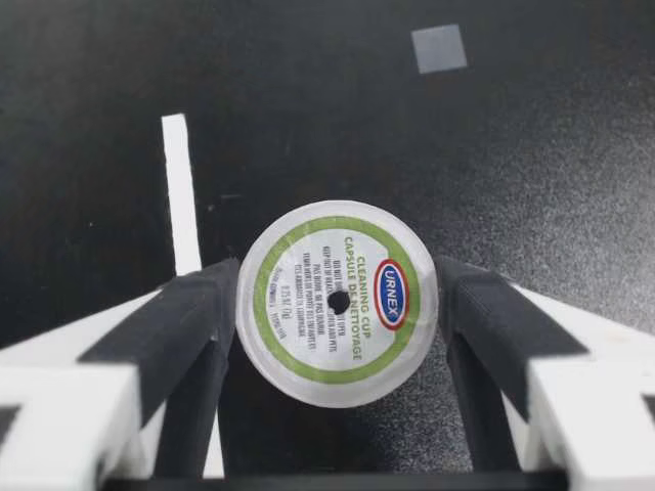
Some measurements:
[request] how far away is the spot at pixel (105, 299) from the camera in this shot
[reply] 22.7 cm.
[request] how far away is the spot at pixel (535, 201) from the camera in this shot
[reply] 23.0 cm.
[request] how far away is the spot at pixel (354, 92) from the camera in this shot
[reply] 24.2 cm.
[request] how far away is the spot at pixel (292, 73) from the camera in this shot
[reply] 24.4 cm.
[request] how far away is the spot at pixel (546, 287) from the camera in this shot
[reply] 22.3 cm.
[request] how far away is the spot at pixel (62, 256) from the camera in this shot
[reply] 23.1 cm.
